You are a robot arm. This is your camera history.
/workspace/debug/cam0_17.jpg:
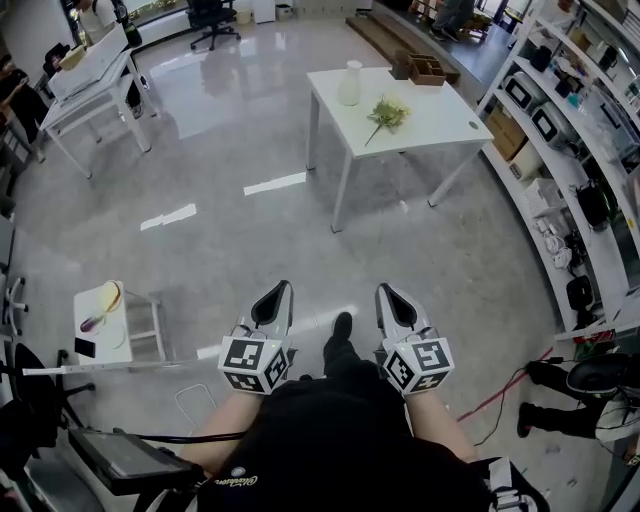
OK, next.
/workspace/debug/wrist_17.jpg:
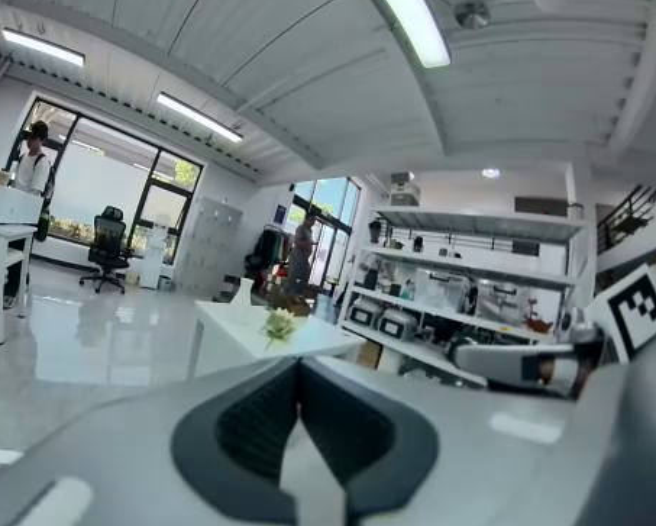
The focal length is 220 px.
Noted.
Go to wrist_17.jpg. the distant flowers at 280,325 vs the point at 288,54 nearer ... distant flowers at 280,325
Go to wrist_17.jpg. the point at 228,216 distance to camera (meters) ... 3.78
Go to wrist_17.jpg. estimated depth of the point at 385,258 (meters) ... 2.53
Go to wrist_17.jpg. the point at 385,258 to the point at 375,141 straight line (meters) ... 1.53
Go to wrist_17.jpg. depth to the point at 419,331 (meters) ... 2.47
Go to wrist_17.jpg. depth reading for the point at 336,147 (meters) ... 2.95
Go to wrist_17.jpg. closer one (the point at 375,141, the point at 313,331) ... point at 313,331
